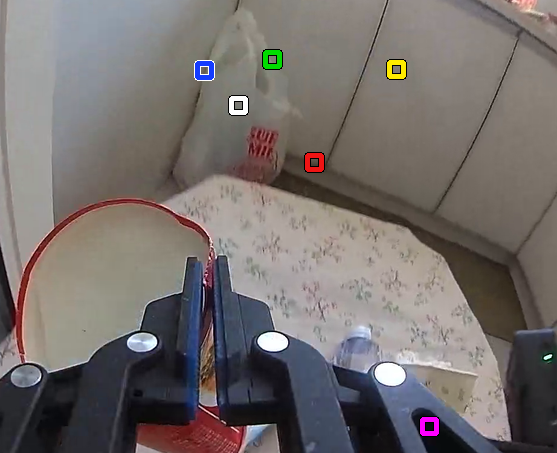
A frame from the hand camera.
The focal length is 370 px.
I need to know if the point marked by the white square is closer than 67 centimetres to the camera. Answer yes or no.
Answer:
no
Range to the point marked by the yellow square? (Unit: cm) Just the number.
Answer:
94.2
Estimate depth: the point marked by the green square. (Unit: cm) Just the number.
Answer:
99.2
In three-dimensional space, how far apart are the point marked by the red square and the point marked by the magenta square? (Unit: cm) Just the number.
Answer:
112.4
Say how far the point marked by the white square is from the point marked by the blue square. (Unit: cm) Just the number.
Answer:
14.0
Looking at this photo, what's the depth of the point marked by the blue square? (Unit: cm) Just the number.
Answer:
88.5
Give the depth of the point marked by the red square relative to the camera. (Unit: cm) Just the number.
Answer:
115.9
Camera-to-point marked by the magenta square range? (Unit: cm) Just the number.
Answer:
6.3
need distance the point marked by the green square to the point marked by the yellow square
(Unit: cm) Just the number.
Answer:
35.9
